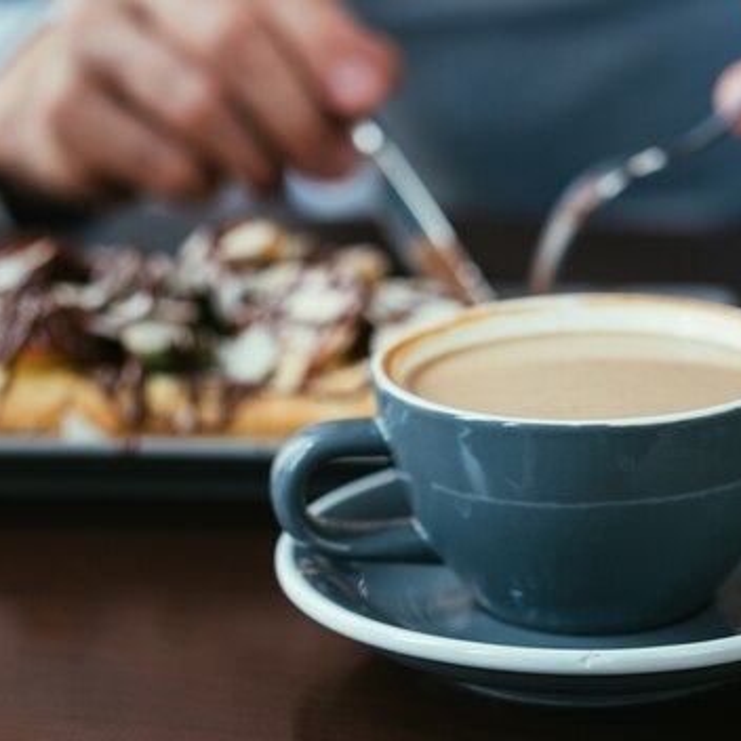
Looking at the knife seen at 419,219, how wide is it?
A) 2 cm B) 1 cm C) 4 cm
A
depth of the dessert on tray seen at 163,337
A) 21 cm B) 42 cm C) 82 cm D) 11 cm
C
Need depth of the white saucer seen at 712,645 from the camera.
A) 61 cm B) 88 cm
A
